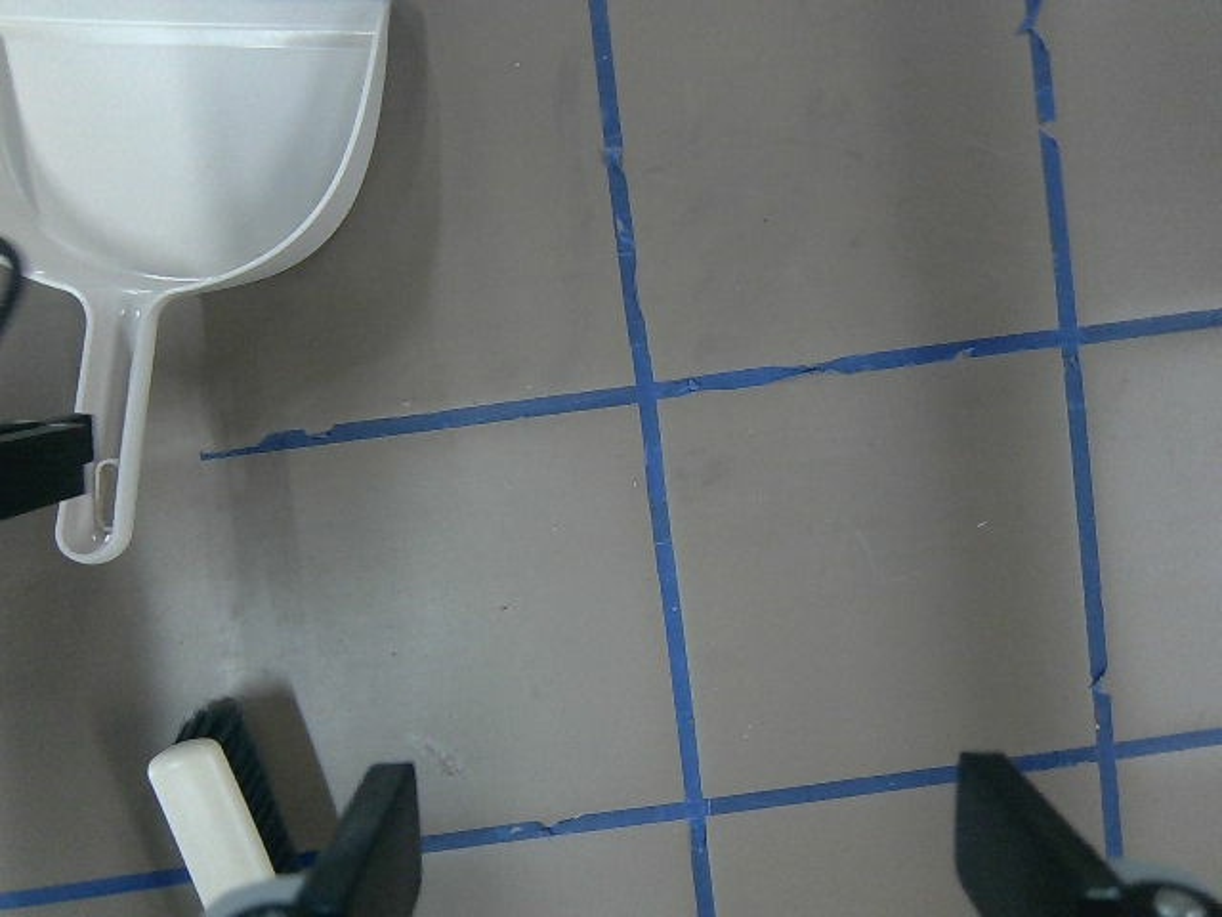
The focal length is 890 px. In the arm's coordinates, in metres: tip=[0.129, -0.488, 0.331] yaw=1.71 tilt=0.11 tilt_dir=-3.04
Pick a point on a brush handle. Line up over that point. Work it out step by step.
Brush handle: pixel (193, 782)
Going straight down, the gripper lands at: (637, 558)
Offset right in the image ≈ -0.230 m
Offset up in the image ≈ -0.103 m
Image right, in the arm's axes = (cos(yaw), sin(yaw)) = (cos(1.71), sin(1.71)) = (-0.139, 0.990)
Image up, in the arm's axes = (-sin(yaw), cos(yaw)) = (-0.990, -0.139)
Move = offset right × image right + offset up × image up = -0.230 × (-0.139, 0.990) + (-0.103) × (-0.990, -0.139) = (0.134, -0.213) m
New position = tip + move = (0.129, -0.488) + (0.134, -0.213) = (0.263, -0.701) m
Length of the move = √(0.134² + (-0.213)²) = 0.252 m
Lined up before moving (within 0.02 m)? 0.252 ≥ 0.02, so no
